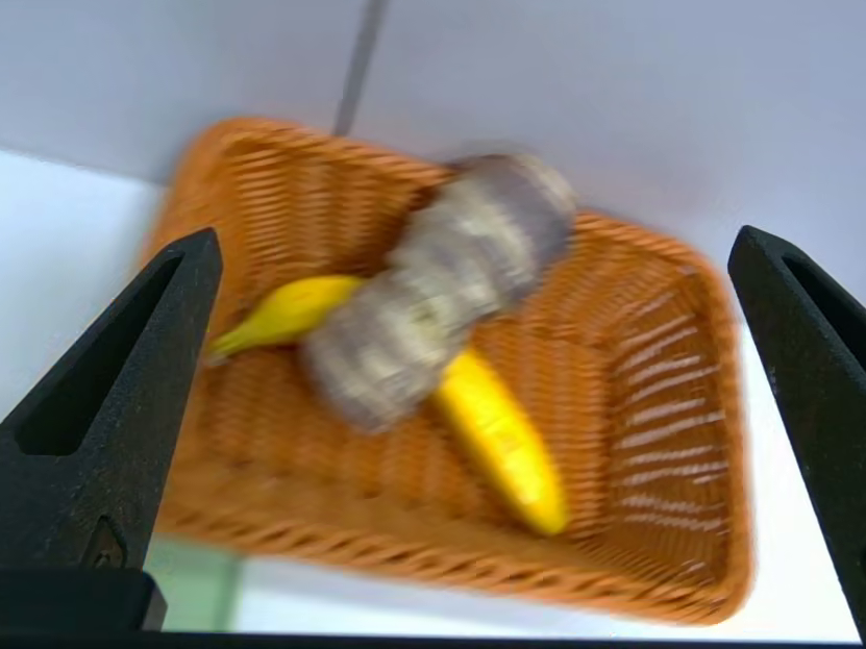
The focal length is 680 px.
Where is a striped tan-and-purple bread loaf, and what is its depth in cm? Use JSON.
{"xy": [436, 296], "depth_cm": 30.6}
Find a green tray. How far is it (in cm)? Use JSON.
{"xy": [190, 576], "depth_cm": 31.3}
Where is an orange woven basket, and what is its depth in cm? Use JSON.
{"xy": [728, 523], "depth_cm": 30.8}
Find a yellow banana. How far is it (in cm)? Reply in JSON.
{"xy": [501, 441], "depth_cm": 33.4}
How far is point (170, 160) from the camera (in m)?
0.381
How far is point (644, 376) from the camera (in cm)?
38.6
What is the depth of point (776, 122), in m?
0.308
